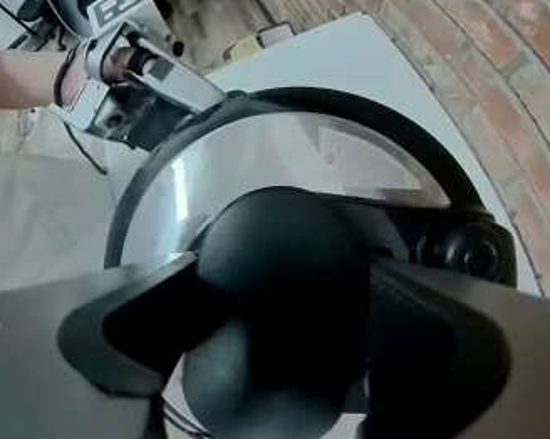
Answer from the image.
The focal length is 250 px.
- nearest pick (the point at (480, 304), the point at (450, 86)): the point at (480, 304)
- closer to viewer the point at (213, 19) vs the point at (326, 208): the point at (326, 208)
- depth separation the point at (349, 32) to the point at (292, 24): 465 mm
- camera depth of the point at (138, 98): 207 mm
